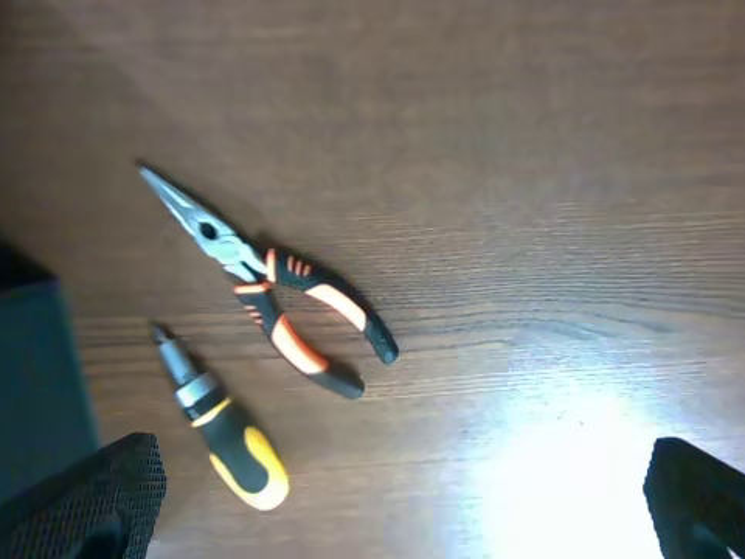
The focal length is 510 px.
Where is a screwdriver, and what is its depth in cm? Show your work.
Position in the image: (244, 458)
Edge pixels: (171, 335), (272, 508)
Size in pixels = √((272 - 171)² + (508 - 335)²) = 200 px
Real size ≈ 11.2 cm
Distance from the camera = focal length × real size / size in pixels = 510 × 11.2 / 200 = 28.6 cm
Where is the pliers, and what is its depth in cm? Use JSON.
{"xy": [258, 269], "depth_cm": 26.8}
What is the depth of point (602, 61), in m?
0.275
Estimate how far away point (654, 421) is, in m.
0.318
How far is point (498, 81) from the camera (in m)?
0.273
